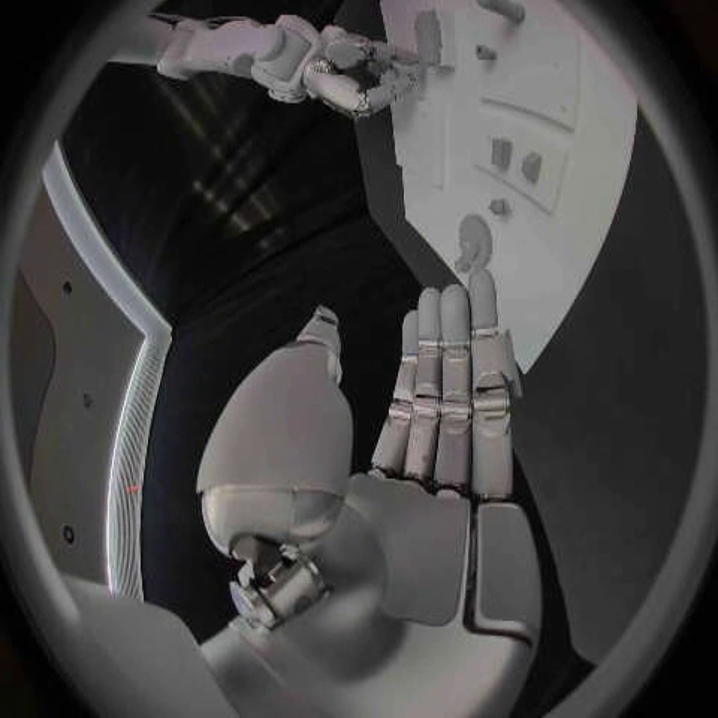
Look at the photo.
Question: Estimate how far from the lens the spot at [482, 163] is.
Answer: 15.2 centimetres.

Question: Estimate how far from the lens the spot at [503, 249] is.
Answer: 17.1 centimetres.

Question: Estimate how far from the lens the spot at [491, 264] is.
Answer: 19.4 centimetres.

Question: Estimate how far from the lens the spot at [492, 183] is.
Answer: 15.2 centimetres.

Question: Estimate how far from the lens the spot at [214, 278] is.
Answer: 129.5 centimetres.

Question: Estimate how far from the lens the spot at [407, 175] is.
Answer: 28.3 centimetres.

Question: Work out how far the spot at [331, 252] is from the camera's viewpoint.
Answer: 120.1 centimetres.

